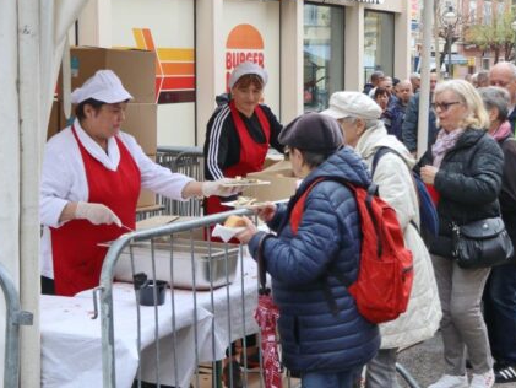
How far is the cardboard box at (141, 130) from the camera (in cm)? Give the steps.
Endpoints: (150, 103), (150, 156)
Actual size ≈ 40.4 cm
Size in pixels = 156 - 103 = 53 px
Focal length ≈ 930 px
Depth = focal length × actual size / size in pixels = 930 × 40.4 / 53 = 708.9 cm
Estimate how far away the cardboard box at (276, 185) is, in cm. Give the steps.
Endpoints: (242, 195), (293, 172)
Actual size ≈ 32.2 cm
Size in pixels = √((293 - 242)² + (195 - 172)²) = 56 px
Depth = focal length × actual size / size in pixels = 930 × 32.2 / 56 = 534.8 cm
